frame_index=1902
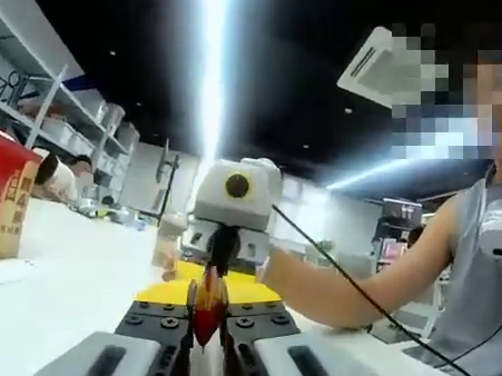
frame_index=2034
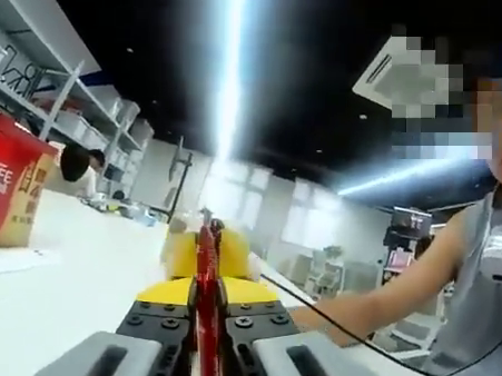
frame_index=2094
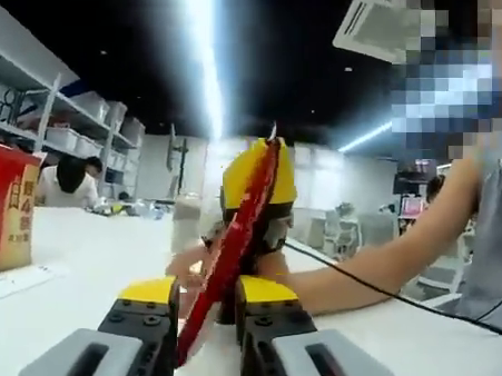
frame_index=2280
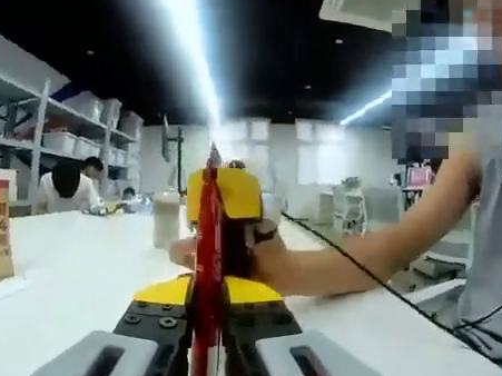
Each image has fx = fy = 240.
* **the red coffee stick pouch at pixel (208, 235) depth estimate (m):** 0.11
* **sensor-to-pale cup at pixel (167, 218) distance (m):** 0.58
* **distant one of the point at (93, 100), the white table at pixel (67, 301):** point at (93, 100)
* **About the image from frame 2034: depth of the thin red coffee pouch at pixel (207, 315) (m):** 0.09
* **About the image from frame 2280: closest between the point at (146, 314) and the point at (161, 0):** point at (146, 314)
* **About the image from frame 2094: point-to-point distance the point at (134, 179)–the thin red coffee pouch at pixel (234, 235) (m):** 4.60
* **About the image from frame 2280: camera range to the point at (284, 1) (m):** 1.70
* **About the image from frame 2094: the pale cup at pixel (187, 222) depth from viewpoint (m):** 0.59
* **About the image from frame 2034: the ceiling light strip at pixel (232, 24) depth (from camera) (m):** 1.73
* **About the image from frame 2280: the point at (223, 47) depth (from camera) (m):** 2.52
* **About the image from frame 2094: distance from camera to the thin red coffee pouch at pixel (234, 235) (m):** 0.11
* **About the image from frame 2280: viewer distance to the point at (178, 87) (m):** 3.52
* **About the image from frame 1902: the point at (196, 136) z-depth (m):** 4.51
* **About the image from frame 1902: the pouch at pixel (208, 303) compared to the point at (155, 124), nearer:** pouch at pixel (208, 303)
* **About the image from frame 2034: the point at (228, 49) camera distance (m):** 2.15
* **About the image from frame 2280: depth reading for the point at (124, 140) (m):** 3.74
